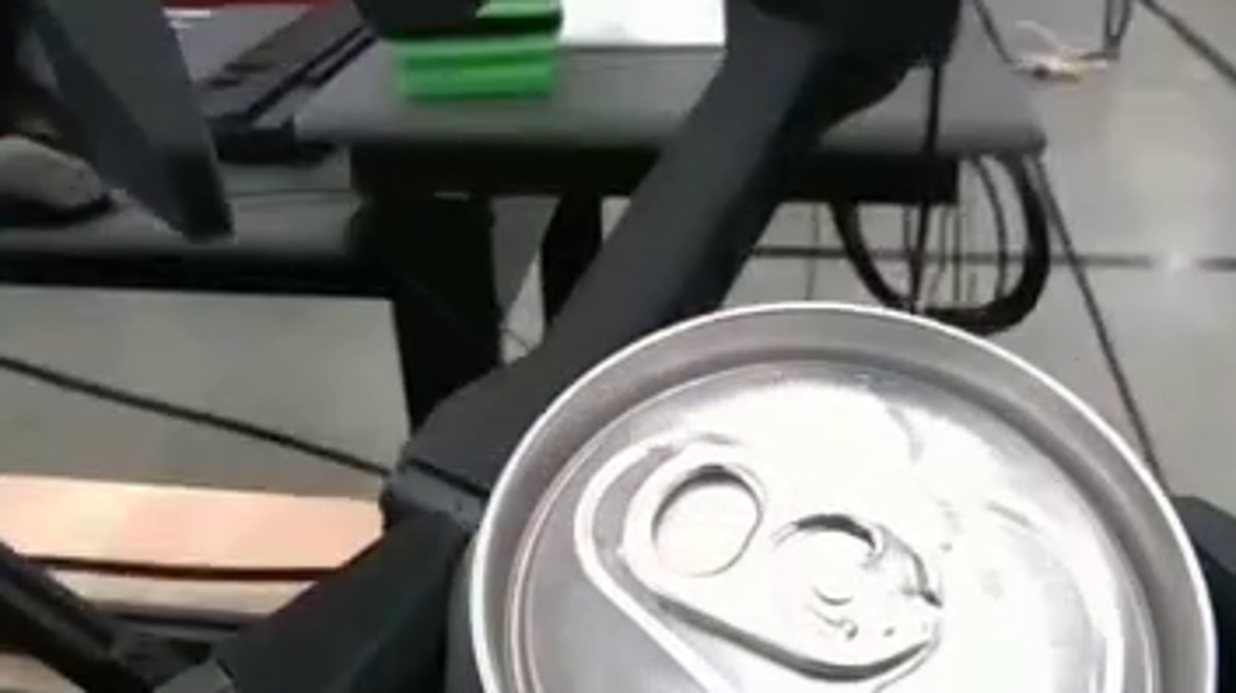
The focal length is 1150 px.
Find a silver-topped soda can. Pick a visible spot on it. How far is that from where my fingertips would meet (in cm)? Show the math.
Where the fingertips would meet: pixel (751, 570), depth ≈ 10.9 cm
Silver-topped soda can: pixel (828, 684), depth ≈ 8.6 cm
Forward = object depth - fingertip depth = 8.6 - 10.9 = -2.3 cm
Right of the fingertips ≈ 0.4 cm
Down from the fingertips ≈ 0.5 cm
Distance = sqrt(forward^2 + right^2 + down^2) = sqrt((-2.3)^2 + 0.4^2 + 0.5^2) = 2.4 cm
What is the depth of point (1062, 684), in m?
0.09
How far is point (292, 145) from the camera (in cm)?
80.7
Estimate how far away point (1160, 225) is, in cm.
282.2
